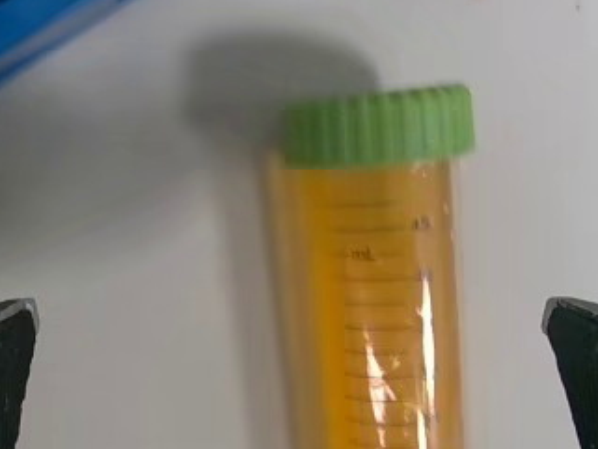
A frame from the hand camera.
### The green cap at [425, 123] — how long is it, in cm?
I'd put the green cap at [425, 123] at 3.3 cm.

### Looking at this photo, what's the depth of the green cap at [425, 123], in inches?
Estimated at 4.9 in.

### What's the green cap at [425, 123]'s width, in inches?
Approximately 0.5 in.

